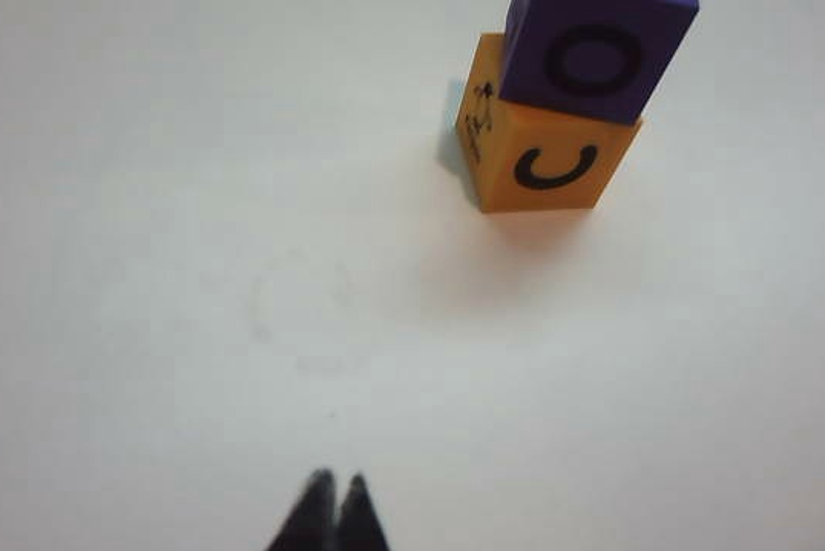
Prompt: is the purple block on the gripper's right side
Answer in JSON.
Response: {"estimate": true}

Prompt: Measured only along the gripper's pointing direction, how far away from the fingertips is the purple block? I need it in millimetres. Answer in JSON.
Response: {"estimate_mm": 156}

